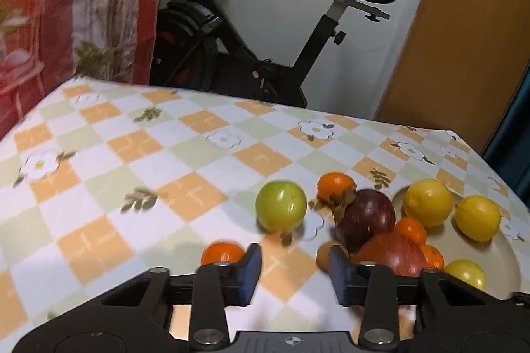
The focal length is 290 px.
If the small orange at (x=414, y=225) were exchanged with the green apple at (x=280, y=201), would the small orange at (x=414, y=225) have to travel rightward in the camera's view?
No.
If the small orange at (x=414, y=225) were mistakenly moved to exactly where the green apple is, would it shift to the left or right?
Left.
